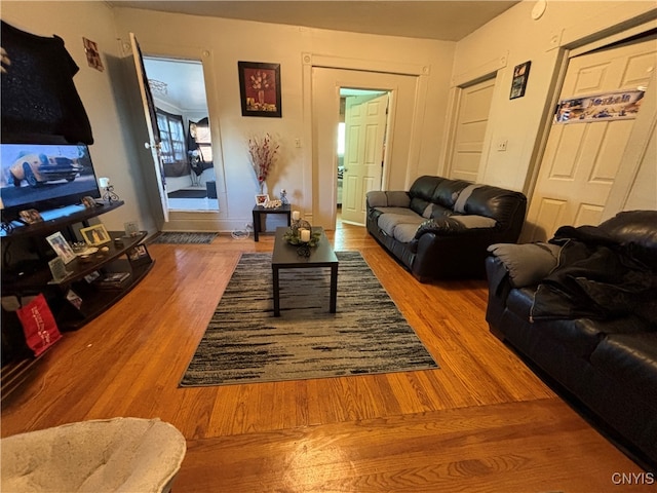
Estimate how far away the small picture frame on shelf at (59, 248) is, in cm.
188.5
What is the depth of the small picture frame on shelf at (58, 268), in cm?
170.5
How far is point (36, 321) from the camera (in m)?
1.558
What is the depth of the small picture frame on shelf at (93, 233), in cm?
227.1
